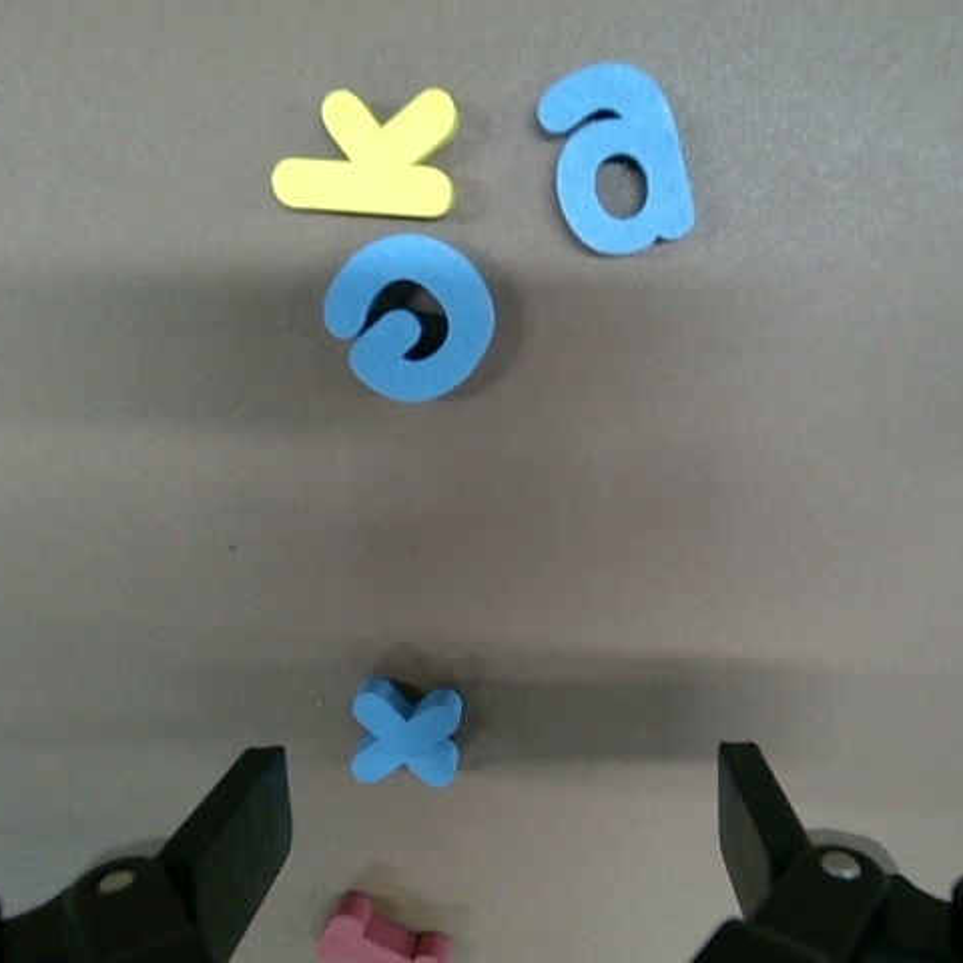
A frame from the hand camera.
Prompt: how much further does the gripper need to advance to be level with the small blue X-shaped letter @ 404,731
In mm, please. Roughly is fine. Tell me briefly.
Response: Looks like 13 millimeters.

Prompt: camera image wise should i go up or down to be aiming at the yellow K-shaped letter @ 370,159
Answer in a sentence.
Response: It's up.

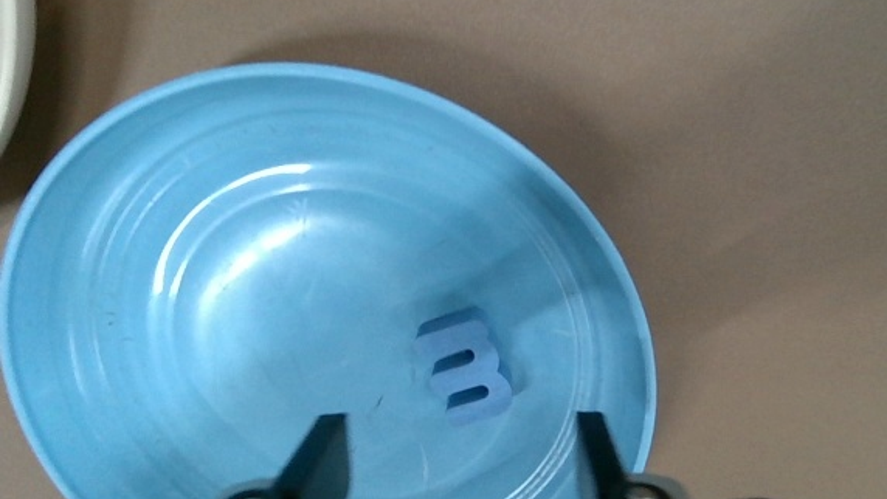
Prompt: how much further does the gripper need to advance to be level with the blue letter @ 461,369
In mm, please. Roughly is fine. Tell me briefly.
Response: Looks like 30 millimeters.

